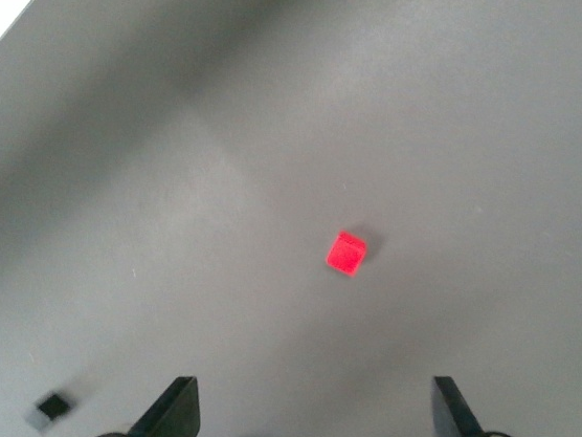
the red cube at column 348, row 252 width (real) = 4 centimetres
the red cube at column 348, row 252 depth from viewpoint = 49 centimetres
